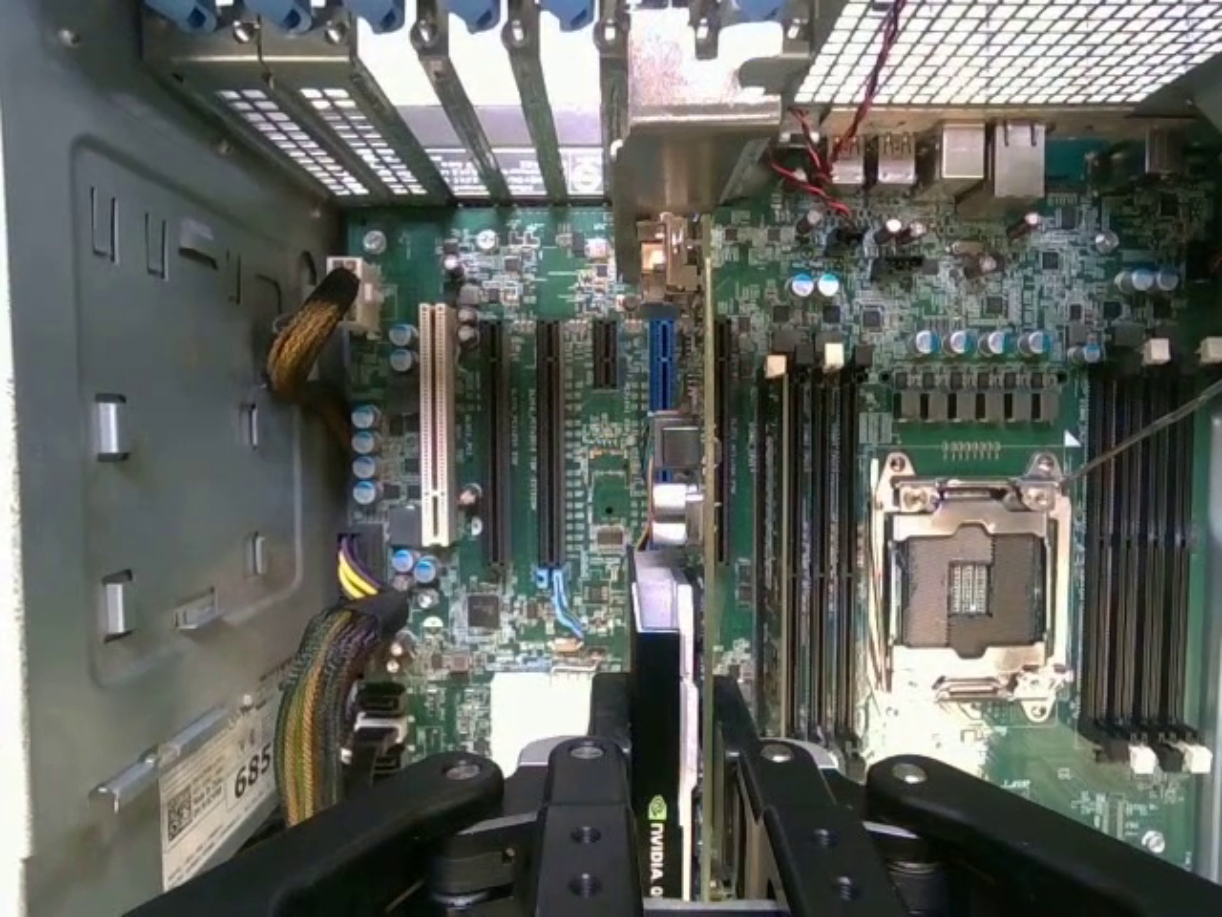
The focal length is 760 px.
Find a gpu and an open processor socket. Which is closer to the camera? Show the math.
Gpu: at (669, 652), depth ≈ 14.3 cm
Open processor socket: at (965, 583), depth ≈ 28.0 cm
Compare the depths: 14.3 < 28.0
Closer to the camera: gpu
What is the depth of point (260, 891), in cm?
8.0
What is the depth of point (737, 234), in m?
0.273
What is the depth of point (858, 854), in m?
0.085
